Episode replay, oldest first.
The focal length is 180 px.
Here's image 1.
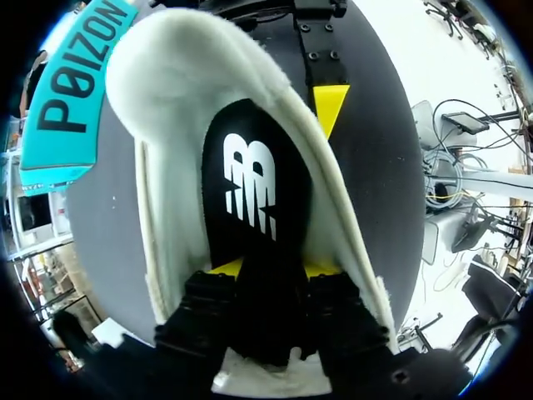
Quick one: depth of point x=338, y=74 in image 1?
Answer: 0.073 m
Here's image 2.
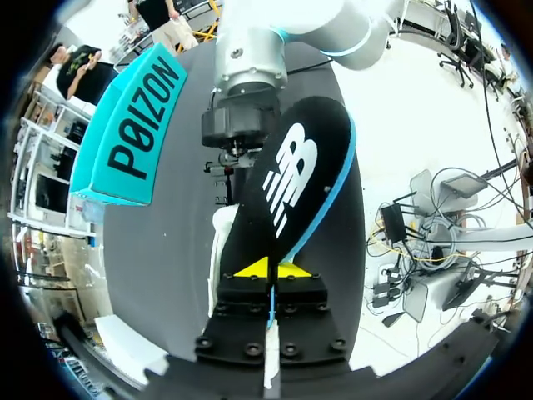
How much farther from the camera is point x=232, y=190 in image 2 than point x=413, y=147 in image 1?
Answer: 0.166 m
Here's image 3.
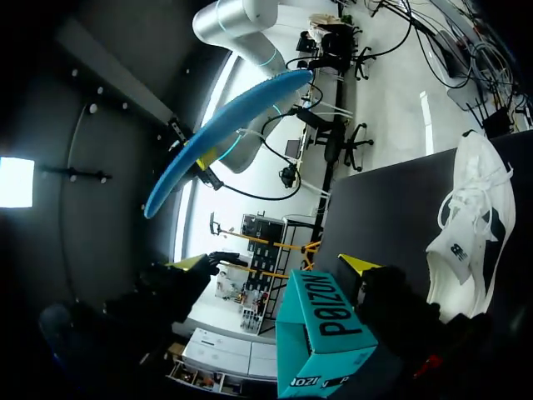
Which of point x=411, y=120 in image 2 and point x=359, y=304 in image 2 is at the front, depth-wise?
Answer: Point x=359, y=304 in image 2
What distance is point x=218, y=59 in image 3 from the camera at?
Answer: 2.977 m
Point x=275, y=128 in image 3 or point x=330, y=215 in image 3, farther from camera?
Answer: Point x=275, y=128 in image 3
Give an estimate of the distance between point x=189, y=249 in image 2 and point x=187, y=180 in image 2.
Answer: 0.127 m
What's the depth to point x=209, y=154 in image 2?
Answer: 0.308 m
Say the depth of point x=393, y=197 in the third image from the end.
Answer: 0.121 m
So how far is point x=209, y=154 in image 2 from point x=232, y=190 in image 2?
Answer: 0.091 m
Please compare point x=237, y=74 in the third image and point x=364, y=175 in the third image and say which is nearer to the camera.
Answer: Point x=364, y=175 in the third image
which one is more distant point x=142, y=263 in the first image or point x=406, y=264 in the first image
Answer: Point x=142, y=263 in the first image
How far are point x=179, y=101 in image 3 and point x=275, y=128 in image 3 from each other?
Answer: 2.128 m
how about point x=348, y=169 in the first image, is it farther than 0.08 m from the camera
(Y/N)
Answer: Y
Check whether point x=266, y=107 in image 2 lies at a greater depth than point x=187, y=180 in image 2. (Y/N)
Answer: N
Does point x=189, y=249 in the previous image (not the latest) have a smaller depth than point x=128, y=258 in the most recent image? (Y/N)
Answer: Y
